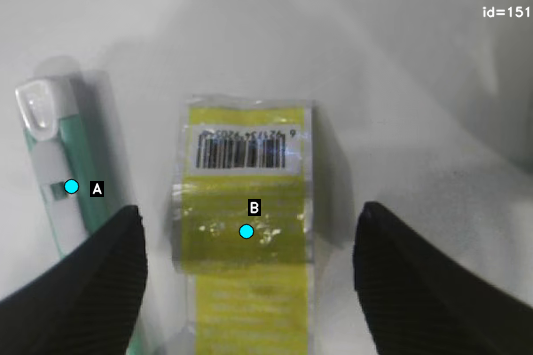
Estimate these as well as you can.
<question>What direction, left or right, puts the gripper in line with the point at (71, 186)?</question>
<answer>left</answer>
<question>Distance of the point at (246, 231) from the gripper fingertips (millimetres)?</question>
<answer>roughly 6 millimetres</answer>
